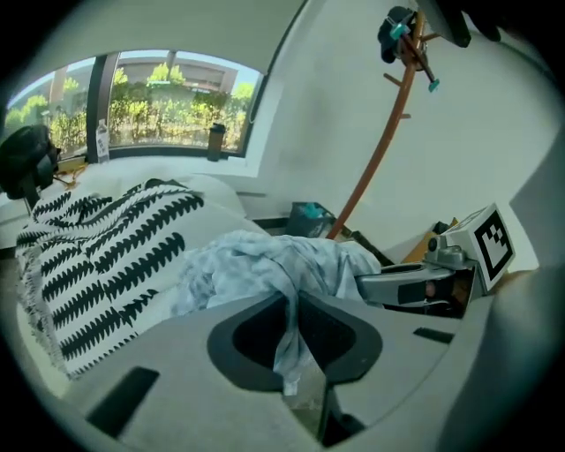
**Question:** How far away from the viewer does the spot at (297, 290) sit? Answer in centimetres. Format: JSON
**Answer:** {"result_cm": 9.9}

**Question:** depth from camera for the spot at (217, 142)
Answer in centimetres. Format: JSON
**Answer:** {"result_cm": 61.7}

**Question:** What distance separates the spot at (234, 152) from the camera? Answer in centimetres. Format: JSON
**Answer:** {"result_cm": 75.9}

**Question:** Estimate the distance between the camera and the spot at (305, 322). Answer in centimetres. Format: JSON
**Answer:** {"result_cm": 8.9}

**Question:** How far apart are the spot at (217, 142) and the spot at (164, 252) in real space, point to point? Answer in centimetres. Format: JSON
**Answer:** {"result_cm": 69.0}

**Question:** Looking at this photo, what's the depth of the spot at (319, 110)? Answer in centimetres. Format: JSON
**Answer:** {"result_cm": 58.0}

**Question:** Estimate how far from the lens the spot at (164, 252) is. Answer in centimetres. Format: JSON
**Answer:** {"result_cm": 18.2}

